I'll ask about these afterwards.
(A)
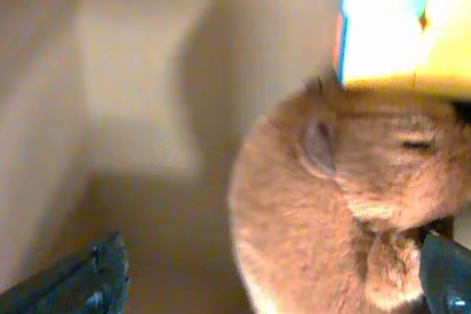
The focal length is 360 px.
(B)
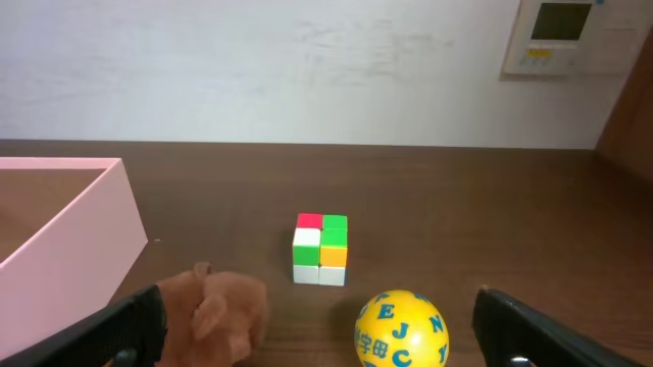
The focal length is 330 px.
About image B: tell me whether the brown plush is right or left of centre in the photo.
left
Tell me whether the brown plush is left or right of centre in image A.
right
